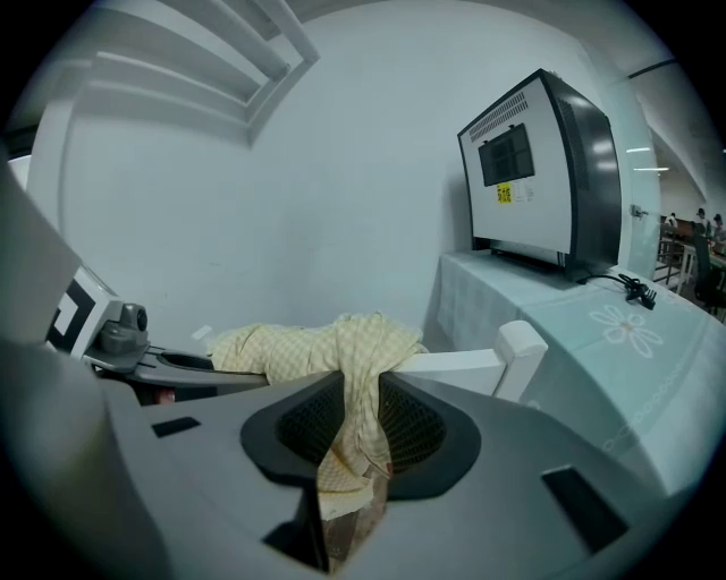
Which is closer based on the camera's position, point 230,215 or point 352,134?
point 352,134

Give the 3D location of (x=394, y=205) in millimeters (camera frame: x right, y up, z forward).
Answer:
(154, 389, 740)

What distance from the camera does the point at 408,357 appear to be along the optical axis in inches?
4.33

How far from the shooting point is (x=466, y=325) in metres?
0.50

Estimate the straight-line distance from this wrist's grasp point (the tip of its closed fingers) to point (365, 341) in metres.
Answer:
0.02

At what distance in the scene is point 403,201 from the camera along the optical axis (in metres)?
0.72

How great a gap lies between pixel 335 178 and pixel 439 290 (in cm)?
76.5

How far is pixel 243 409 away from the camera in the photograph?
0.05 m

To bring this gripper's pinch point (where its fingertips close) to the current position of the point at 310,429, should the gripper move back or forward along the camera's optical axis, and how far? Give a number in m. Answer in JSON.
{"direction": "back", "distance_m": 0.037}

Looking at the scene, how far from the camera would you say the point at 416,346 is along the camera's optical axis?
11.3cm

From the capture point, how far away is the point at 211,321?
607 millimetres

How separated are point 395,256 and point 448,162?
0.51 m

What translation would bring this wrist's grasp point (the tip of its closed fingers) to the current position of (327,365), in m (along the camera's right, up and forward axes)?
(-0.016, 0.001, 0.004)

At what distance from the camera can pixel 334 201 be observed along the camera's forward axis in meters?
0.79

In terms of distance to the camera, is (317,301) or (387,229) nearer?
(387,229)

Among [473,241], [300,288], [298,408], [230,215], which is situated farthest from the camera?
[300,288]

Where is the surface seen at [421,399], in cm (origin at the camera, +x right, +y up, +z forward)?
(2.8, -5.2, 7.0)

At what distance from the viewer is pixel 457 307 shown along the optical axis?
0.57 metres

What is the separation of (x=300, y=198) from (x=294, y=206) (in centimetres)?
5.4

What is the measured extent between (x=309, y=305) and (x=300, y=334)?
0.95 metres

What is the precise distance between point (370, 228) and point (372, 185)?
8.06 inches

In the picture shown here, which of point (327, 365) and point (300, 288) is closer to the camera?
point (327, 365)

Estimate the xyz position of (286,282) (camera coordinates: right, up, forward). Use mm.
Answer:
(-464, 42, 1015)

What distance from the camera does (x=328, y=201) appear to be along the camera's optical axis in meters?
0.79

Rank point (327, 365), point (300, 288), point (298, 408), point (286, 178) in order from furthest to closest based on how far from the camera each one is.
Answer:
point (300, 288), point (286, 178), point (327, 365), point (298, 408)

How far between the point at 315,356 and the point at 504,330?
0.13 meters

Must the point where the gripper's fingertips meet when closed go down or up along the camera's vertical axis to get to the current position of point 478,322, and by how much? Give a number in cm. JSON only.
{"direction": "down", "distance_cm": 3.9}
